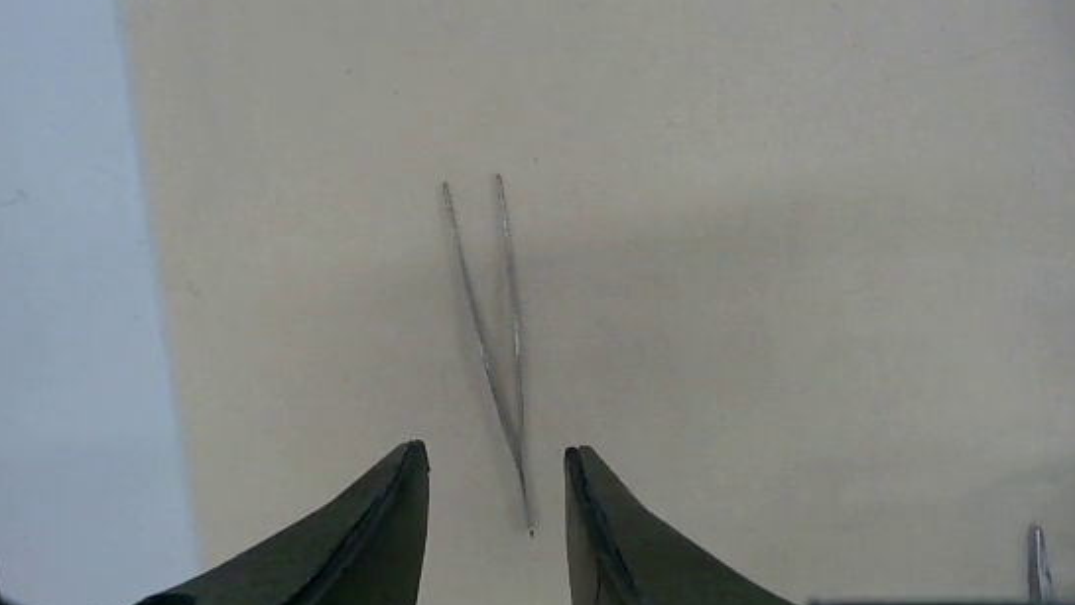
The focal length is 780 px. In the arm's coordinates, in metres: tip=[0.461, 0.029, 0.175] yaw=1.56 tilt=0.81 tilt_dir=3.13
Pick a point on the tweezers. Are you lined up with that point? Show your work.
Tweezers: pixel (512, 420)
Going straight down, the gripper lands at: (516, 387)
Gap right in the image ≈ -0.001 m
Gap up in the image ≈ -0.013 m
Image right, in the arm's axes = (cos(yaw), sin(yaw)) = (cos(1.56), sin(1.56)) = (0.011, 1.000)
Image up, in the arm's axes = (-sin(yaw), cos(yaw)) = (-1.000, 0.011)
Move = gap right × image right + gap up × image up = -0.001 × (0.011, 1.000) + (-0.013) × (-1.000, 0.011) = (0.013, -0.001) m
Target = tip + move = (0.461, 0.029) + (0.013, -0.001) = (0.474, 0.028) m
Length of the move = √(0.013² + (-0.001)²) = 0.013 m
Lined up (within 0.02 m)? 0.013 < 0.02, so yes
